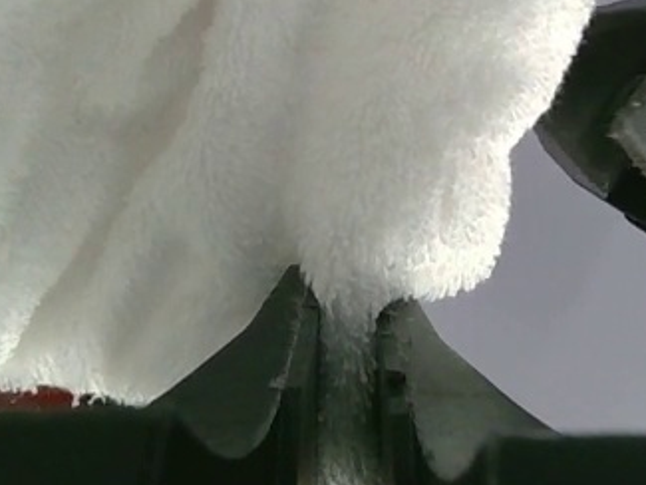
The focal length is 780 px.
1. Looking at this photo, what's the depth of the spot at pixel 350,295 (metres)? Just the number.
0.126
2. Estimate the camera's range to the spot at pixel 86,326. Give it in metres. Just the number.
0.158
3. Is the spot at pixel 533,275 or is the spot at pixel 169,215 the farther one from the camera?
spot at pixel 533,275
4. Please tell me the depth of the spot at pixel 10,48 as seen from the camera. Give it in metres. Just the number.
0.140
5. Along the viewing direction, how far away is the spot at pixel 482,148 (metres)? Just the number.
0.133
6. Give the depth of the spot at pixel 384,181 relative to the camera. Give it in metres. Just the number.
0.132
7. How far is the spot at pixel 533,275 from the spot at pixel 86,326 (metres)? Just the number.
0.616
